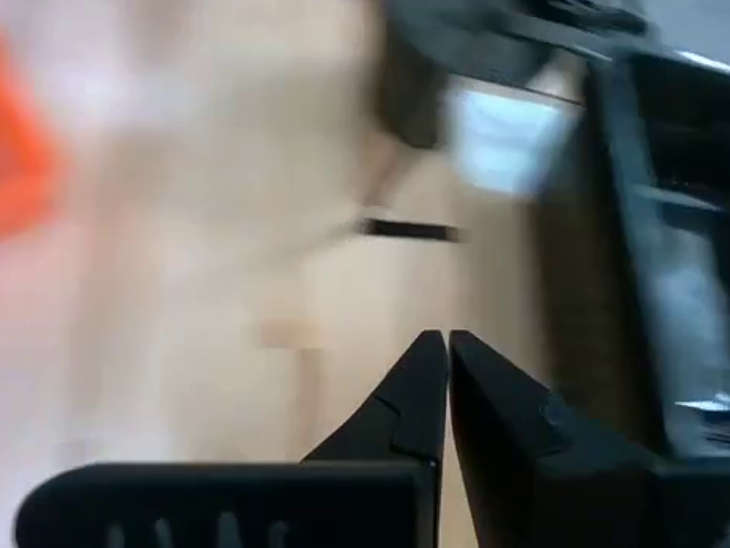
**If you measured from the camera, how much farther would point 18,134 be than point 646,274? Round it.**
16 centimetres

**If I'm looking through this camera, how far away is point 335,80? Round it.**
37 centimetres

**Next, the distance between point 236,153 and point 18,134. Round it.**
11 centimetres

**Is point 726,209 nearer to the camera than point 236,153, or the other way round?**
point 726,209

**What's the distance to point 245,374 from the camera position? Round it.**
29 centimetres

